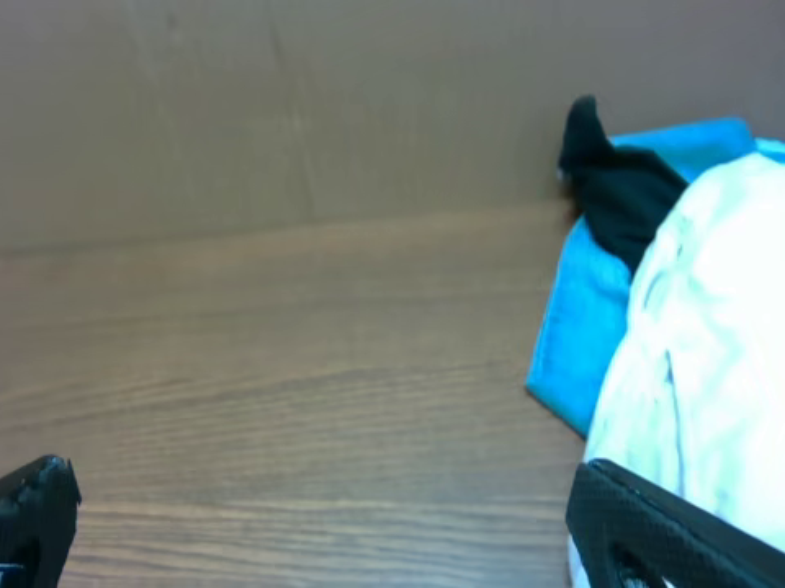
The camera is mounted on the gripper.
Depth to the blue garment at pixel (583, 325), please.
around 0.427 m
Need to know: does aligning with the blue garment at pixel (583, 325) require a leftward move of the jaws? (yes/no)
no
